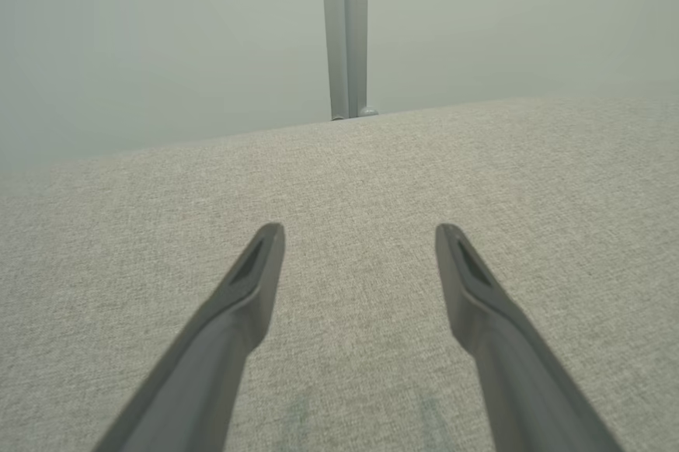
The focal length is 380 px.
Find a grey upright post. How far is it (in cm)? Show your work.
Position in the image: (346, 33)
Edge pixels: (324, 34), (367, 32)
Size in the image = sqrt((367 - 324)**2 + (34 - 32)**2) = 43 px
Physical size ~ 7.1 cm
Depth = focal length * physical size / size in the image = 380 * 7.1 / 43 = 62.7 cm
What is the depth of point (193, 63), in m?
0.56
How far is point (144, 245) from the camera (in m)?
0.21
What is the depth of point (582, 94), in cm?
41.3
